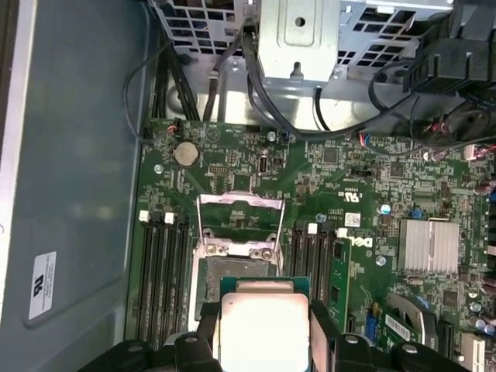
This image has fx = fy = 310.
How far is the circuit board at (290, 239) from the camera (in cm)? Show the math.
Actual span ≈ 30.0 cm
Opposite edges: (134, 232), (486, 248)
Apparent span = √((486 - 134)² + (248 - 232)²) = 352 px
Depth = focal length · actual span / apparent span = 310 · 30.0 / 352 = 26.4 cm
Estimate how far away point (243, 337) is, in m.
0.147
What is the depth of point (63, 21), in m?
0.145
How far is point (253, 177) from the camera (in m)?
0.263
